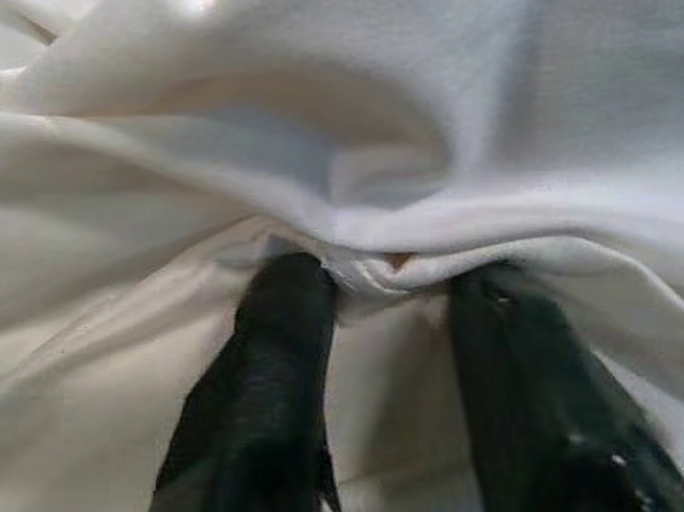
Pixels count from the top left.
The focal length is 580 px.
**Question:** Camera distance of pixel (489, 224)?
(a) 21 millimetres
(b) 82 millimetres
(c) 164 millimetres
(d) 41 millimetres
**Answer:** b

**Question:** Guess how far pixel (214, 387) is from the lens.
(a) 68 millimetres
(b) 35 millimetres
(c) 131 millimetres
**Answer:** a

**Question:** Can you tell how far pixel (576, 478) is from the camera?
(a) 35 millimetres
(b) 20 millimetres
(c) 11 millimetres
(d) 61 millimetres
**Answer:** d

**Question:** distance from camera to pixel (320, 288)?
(a) 85 millimetres
(b) 150 millimetres
(c) 48 millimetres
**Answer:** a

**Question:** Where along the depth axis is pixel (526, 317), counting from the camera?
(a) 14 millimetres
(b) 42 millimetres
(c) 24 millimetres
(d) 74 millimetres
**Answer:** d

**Question:** what depth is pixel (539, 320) at
(a) 73 millimetres
(b) 41 millimetres
(c) 23 millimetres
(d) 13 millimetres
**Answer:** a

